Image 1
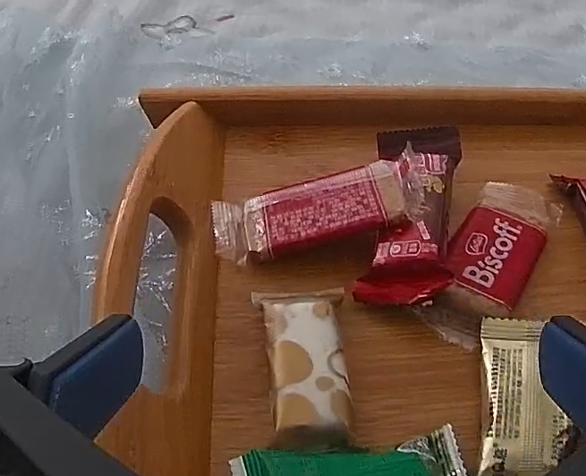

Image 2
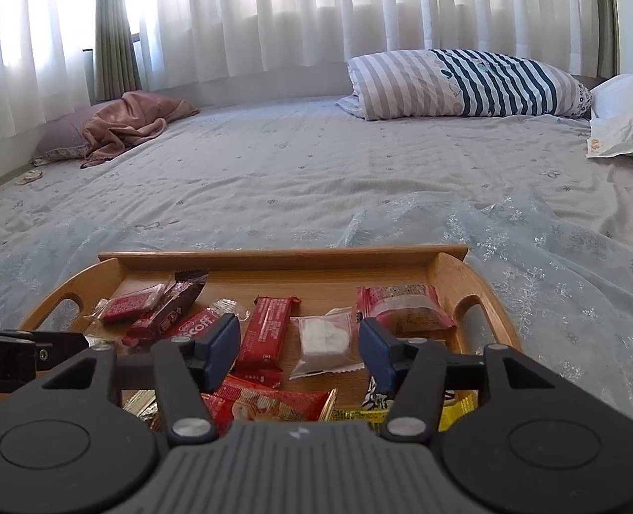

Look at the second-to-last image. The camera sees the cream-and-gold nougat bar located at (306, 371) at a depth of 21.4 centimetres.
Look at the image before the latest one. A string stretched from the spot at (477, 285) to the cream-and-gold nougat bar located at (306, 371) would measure 7.7 centimetres.
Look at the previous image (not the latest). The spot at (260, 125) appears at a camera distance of 32.4 centimetres.
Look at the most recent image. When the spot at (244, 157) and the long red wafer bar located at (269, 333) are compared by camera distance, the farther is the spot at (244, 157).
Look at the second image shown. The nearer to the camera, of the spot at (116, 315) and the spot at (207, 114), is the spot at (116, 315).
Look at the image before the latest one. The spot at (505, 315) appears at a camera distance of 24.0 centimetres.
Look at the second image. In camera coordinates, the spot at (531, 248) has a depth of 31.7 centimetres.
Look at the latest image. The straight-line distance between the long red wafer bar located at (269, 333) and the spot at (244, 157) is 56.6 centimetres.
